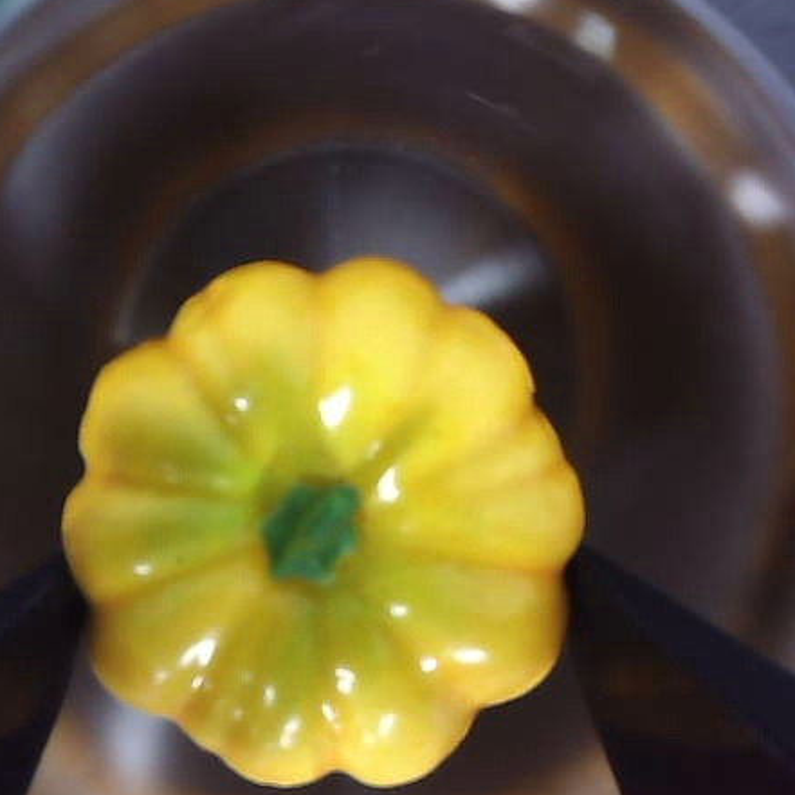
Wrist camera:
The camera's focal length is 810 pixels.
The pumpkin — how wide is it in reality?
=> Roughly 65 mm.
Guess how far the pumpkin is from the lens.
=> About 96 mm from the camera.
